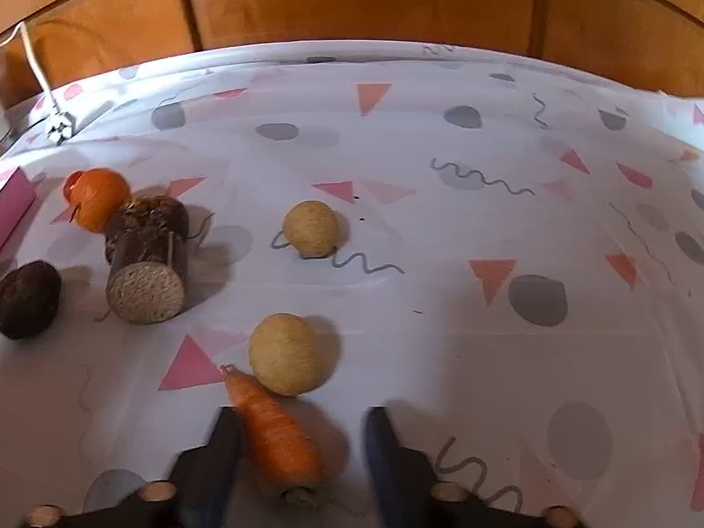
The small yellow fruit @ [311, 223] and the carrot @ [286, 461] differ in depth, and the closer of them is the carrot.
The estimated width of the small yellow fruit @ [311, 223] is 0.026 m.
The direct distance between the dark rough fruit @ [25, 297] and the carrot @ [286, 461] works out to 0.148 m.
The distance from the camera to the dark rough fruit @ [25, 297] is 0.157 m.
